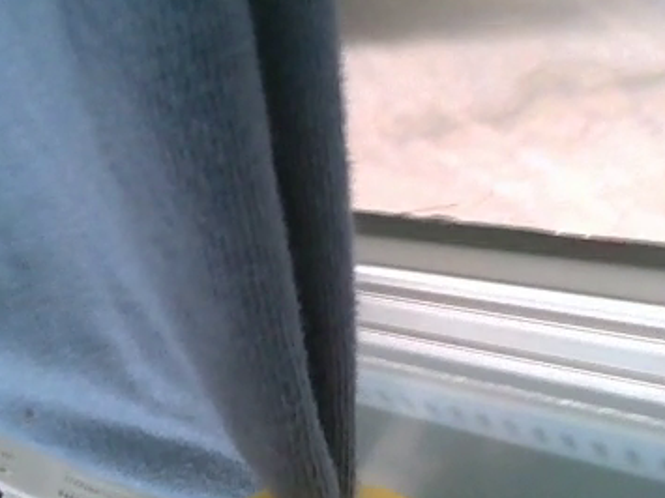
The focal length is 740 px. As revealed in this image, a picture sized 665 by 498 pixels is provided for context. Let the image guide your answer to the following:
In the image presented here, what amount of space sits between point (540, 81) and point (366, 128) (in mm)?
38

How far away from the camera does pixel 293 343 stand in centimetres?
7.6

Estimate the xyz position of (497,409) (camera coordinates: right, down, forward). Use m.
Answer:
(0.059, 0.057, 0.264)

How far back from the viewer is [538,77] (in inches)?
4.52

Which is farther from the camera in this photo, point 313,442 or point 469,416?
point 469,416

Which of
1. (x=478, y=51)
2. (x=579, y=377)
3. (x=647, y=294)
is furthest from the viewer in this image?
(x=579, y=377)

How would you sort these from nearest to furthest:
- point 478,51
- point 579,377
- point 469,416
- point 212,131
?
point 212,131 → point 478,51 → point 579,377 → point 469,416

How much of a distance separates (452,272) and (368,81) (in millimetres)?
69

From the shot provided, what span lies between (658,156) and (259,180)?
0.252 ft

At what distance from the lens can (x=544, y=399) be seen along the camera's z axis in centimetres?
23.8

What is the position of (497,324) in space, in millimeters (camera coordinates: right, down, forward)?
(45, 21, 200)

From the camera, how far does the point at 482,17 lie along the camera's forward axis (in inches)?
4.26

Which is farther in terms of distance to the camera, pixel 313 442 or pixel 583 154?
pixel 583 154

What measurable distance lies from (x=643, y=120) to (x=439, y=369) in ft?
0.49

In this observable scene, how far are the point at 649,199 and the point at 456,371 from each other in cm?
12.6

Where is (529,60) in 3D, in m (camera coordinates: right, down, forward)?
(0.030, -0.029, 0.112)

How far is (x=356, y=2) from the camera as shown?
0.12 metres

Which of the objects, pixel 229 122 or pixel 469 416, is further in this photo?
pixel 469 416

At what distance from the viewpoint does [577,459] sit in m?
0.28

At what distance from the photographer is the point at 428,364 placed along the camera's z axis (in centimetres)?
25.0

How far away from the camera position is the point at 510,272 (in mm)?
175

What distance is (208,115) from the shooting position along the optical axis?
0.235 ft

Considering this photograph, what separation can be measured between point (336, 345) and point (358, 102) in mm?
68
